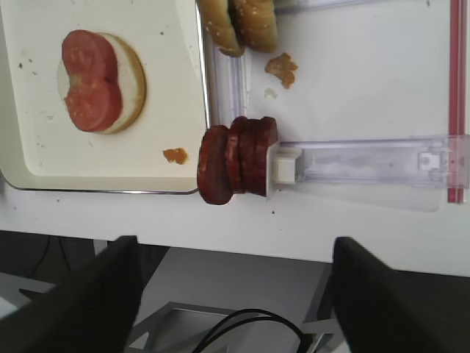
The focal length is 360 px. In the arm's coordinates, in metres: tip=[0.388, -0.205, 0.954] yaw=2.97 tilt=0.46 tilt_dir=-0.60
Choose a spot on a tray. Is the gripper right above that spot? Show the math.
Tray: pixel (46, 154)
Going straight down, the gripper lands at: (331, 165)
Gap right in the image: about -0.303 m
Gap up in the image: about -0.011 m (measured in the arm's xy plane; from this camera angle, the point appears above the landing spot)
Image right, in the arm's axes = (cos(yaw), sin(yaw)) = (cos(2.97), sin(2.97)) = (-0.985, 0.171)
Image up, in the arm's axes = (-sin(yaw), cos(yaw)) = (-0.171, -0.985)
Move = gap right * image right + gap up * image up = -0.303 * (-0.985, 0.171) + (-0.011) * (-0.171, -0.985) = (0.300, -0.041) m
New position = tip + move = (0.388, -0.205) + (0.300, -0.041) = (0.688, -0.246) m
Distance to move = sqrt(0.300^2 + (-0.041)^2) = 0.303 m
Lined up (within 0.02 m)? 0.303 >= 0.02, so no
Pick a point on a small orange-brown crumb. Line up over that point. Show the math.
Small orange-brown crumb: pixel (177, 154)
Going straight down, the gripper lands at: (331, 165)
Gap right in the image: about -0.141 m
Gap up in the image: about 0.000 m
Image right, in the arm's axes = (cos(yaw), sin(yaw)) = (cos(2.97), sin(2.97)) = (-0.985, 0.171)
Image up, in the arm's axes = (-sin(yaw), cos(yaw)) = (-0.171, -0.985)
Move = gap right * image right + gap up * image up = -0.141 * (-0.985, 0.171) + 0.000 * (-0.171, -0.985) = (0.139, -0.024) m
New position = tip + move = (0.388, -0.205) + (0.139, -0.024) = (0.527, -0.229) m
Distance to move = sqrt(0.139^2 + (-0.024)^2) = 0.141 m
Lined up already (within 0.02 m)? 0.141 >= 0.02, so no
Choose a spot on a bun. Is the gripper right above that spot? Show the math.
Bun: pixel (253, 15)
Going straight down, the gripper lands at: (331, 165)
Gap right in the image: about -0.040 m
Gap up in the image: about 0.103 m
Image right, in the arm's axes = (cos(yaw), sin(yaw)) = (cos(2.97), sin(2.97)) = (-0.985, 0.171)
Image up, in the arm's axes = (-sin(yaw), cos(yaw)) = (-0.171, -0.985)
Move = gap right * image right + gap up * image up = -0.040 * (-0.985, 0.171) + 0.103 * (-0.171, -0.985) = (0.022, -0.108) m
New position = tip + move = (0.388, -0.205) + (0.022, -0.108) = (0.410, -0.313) m
Distance to move = sqrt(0.022^2 + (-0.108)^2) = 0.110 m
Lined up (within 0.02 m)? 0.110 >= 0.02, so no
